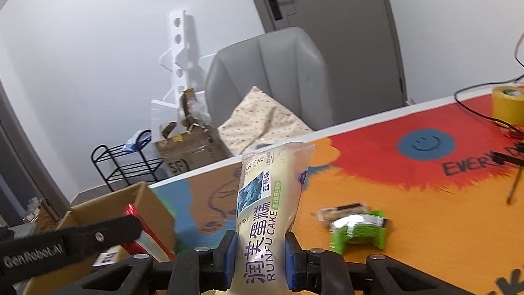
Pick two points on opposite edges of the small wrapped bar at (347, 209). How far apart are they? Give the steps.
Actual size ~ 5.5 cm
Opposite edges: (318, 219), (364, 204)
Size in pixels = sqrt((364 - 318)**2 + (219 - 204)**2) = 48 px
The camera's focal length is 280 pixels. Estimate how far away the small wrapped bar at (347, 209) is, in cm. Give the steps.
Distance from the camera = focal length * actual size / size in pixels = 280 * 5.5 / 48 = 32.1 cm
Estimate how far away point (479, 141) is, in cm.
33.3
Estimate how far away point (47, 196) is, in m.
2.314
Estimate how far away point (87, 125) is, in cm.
212.7
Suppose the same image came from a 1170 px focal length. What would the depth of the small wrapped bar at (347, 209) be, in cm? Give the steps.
Distance from the camera = focal length * actual size / size in pixels = 1170 * 5.5 / 48 = 134.1 cm
